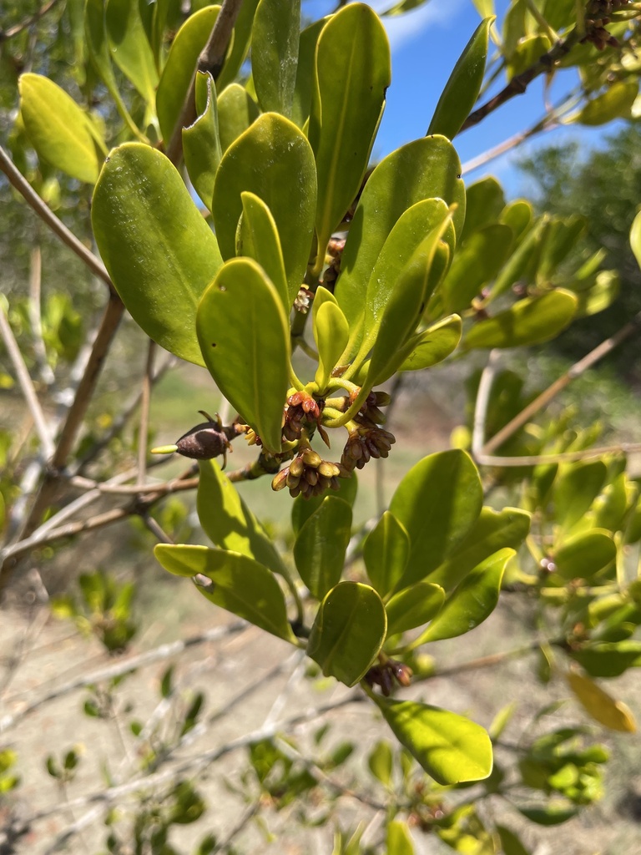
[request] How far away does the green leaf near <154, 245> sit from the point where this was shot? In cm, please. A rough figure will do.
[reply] Roughly 17 cm from the viewpoint.
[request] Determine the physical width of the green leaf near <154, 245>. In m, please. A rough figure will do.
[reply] It's about 0.03 m across.
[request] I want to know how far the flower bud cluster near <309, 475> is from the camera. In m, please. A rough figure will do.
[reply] Maybe 0.19 m.
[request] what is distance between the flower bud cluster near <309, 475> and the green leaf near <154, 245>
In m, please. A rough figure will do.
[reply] It comes to 0.07 m.
